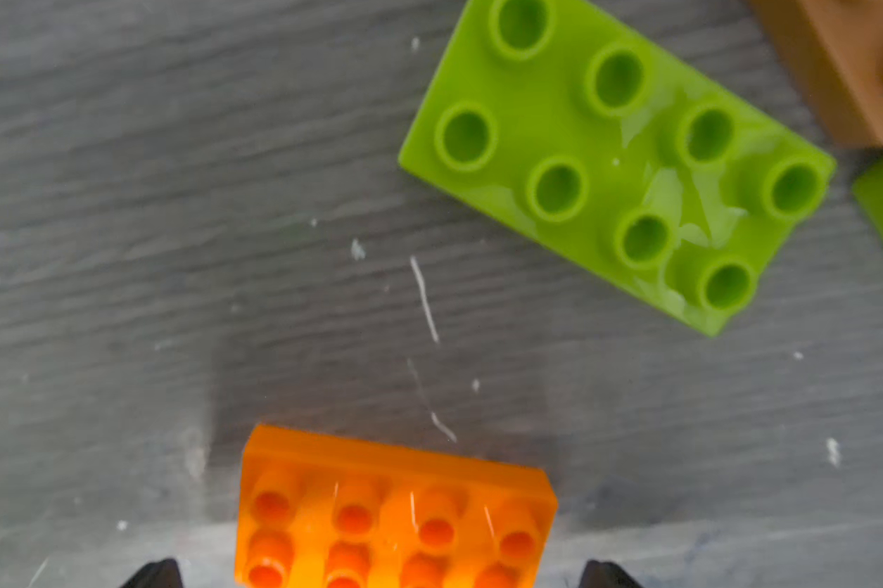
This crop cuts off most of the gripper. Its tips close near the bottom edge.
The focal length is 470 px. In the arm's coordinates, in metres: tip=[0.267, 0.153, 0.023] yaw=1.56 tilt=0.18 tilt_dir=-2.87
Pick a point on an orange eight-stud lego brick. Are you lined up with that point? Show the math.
Orange eight-stud lego brick: pixel (378, 524)
Spot straight below the gripper: (400, 583)
Gap right in the picture ~ -0.004 m
Gap up in the picture ~ 0.013 m
Picture right, in the arm's axes = (cos(yaw), sin(yaw)) = (cos(1.56), sin(1.56)) = (0.011, 1.000)
Picture up, in the arm's axes = (-sin(yaw), cos(yaw)) = (-1.000, 0.011)
Move = gap right * picture right + gap up * picture up = -0.004 * (0.011, 1.000) + 0.013 * (-1.000, 0.011) = (-0.013, -0.004) m
Target = tip + move = (0.267, 0.153) + (-0.013, -0.004) = (0.254, 0.149) m
Length of the move = sqrt((-0.013)**2 + (-0.004)**2) = 0.014 m
Lined up (within 0.02 m)? 0.014 < 0.02, so yes
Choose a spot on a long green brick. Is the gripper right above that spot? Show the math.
Long green brick: pixel (570, 128)
Spot straight below the gripper: (400, 583)
Gap right in the picture ~ 0.025 m
Gap up in the picture ~ 0.081 m
Picture right, in the arm's axes = (cos(yaw), sin(yaw)) = (cos(1.56), sin(1.56)) = (0.011, 1.000)
Picture up, in the arm's axes = (-sin(yaw), cos(yaw)) = (-1.000, 0.011)
Move = gap right * picture right + gap up * picture up = 0.025 * (0.011, 1.000) + 0.081 * (-1.000, 0.011) = (-0.081, 0.026) m
Target = tip + move = (0.267, 0.153) + (-0.081, 0.026) = (0.186, 0.179) m
Length of the move = sqrt((-0.081)**2 + 0.026**2) = 0.085 m
Lined up (within 0.02 m)? 0.085 >= 0.02, so no
